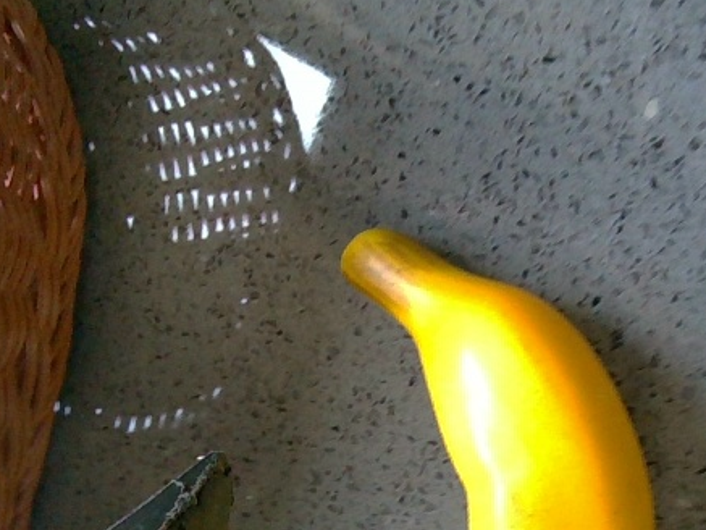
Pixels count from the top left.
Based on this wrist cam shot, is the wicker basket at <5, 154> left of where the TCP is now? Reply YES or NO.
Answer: YES.
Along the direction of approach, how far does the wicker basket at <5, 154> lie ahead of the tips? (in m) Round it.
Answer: About 0.08 metres.
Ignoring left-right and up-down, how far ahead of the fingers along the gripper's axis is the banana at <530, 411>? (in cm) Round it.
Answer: About 2 centimetres.
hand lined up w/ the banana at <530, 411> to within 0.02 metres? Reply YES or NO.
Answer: YES.
